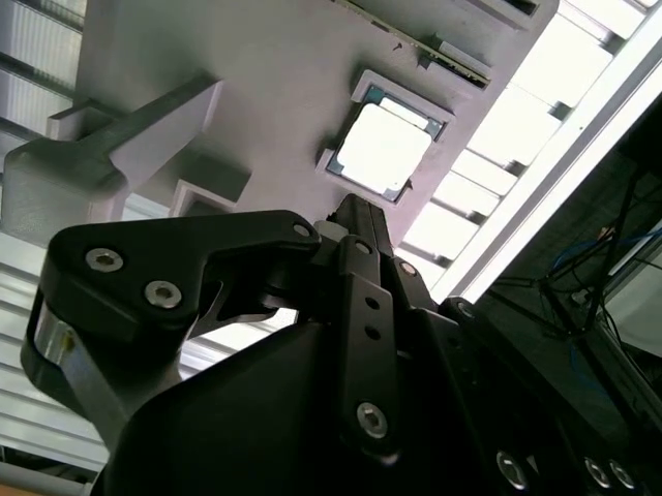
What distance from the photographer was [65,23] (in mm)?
222

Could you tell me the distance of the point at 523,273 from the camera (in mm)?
1281

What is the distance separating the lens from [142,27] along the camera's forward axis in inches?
8.48

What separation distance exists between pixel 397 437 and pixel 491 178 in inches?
8.94

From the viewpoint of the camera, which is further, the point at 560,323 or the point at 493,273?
the point at 560,323

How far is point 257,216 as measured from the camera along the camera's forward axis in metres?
0.114

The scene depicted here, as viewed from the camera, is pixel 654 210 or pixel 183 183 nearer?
pixel 183 183

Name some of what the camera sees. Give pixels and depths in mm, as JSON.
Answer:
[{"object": "grey fixture", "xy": [280, 93], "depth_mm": 230}]

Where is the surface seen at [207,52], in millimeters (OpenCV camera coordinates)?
(-66, -104, 221)

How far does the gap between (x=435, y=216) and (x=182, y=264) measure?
21.7 cm

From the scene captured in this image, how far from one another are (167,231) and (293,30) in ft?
0.542

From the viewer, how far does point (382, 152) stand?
231mm

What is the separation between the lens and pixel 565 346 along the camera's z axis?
4.761 ft

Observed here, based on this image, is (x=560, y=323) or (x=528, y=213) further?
(x=560, y=323)

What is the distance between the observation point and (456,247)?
28.7 cm

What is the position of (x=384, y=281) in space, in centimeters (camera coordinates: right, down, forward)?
(1.7, 1.1, 12.7)

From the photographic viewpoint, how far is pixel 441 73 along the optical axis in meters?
0.200

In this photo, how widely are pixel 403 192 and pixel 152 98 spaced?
156 mm
